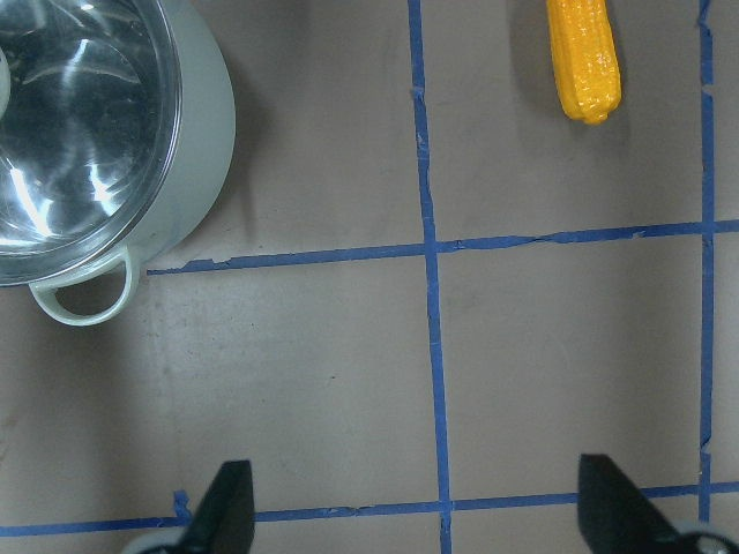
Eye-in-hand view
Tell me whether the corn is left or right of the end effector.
right

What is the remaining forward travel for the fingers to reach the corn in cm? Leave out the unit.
26.0

